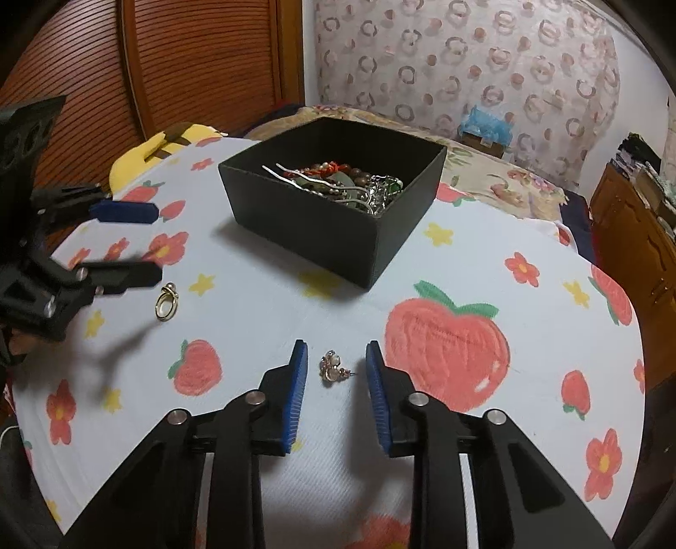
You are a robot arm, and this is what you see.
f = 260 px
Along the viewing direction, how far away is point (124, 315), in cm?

Roughly 14.8 cm.

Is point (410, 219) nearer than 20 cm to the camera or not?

Yes.

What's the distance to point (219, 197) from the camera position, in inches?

Roughly 9.2 in.

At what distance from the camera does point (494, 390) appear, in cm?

Roughly 11.7 cm.

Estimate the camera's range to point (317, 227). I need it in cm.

Roughly 14.5 cm.

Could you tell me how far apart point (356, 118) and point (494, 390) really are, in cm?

Roughly 132.3 cm.

